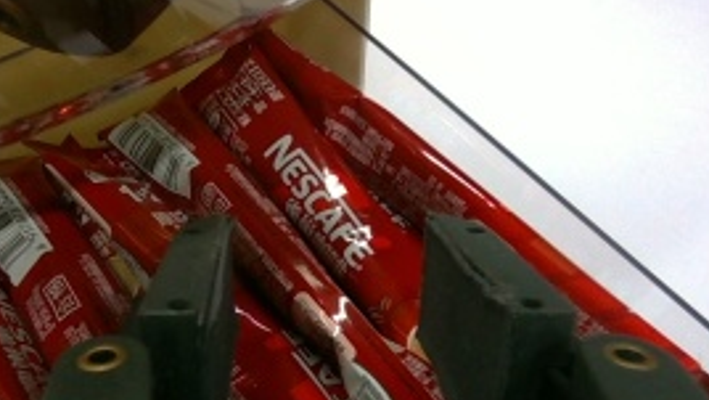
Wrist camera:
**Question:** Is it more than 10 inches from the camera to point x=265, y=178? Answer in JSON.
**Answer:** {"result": false}

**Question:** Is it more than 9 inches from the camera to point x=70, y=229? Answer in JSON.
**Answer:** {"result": false}

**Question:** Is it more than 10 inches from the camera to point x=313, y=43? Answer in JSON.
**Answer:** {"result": false}

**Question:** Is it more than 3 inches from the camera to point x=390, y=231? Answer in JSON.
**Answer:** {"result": true}

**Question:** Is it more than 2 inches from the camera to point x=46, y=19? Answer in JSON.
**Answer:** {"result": true}

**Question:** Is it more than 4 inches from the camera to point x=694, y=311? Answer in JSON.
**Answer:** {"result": true}

